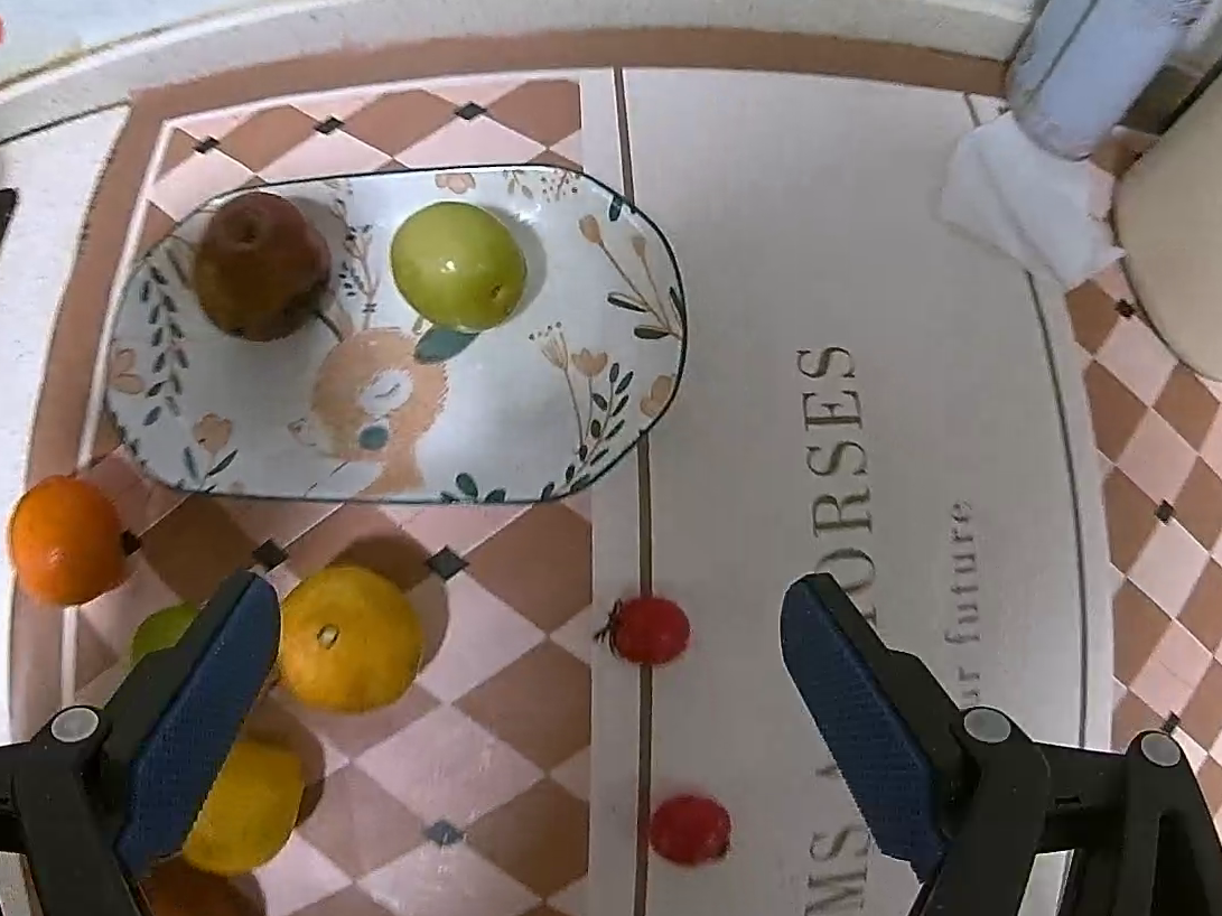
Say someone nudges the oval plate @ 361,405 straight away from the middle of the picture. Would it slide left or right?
left

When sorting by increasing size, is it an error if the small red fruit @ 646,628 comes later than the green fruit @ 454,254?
yes

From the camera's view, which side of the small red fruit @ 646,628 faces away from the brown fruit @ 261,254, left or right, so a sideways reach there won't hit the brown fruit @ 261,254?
right

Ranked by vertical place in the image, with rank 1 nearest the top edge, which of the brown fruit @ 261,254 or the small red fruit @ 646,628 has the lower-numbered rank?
the brown fruit

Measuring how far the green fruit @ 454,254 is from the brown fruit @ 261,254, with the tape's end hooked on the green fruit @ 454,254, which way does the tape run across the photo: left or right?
left

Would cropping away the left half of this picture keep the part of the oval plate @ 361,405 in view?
no

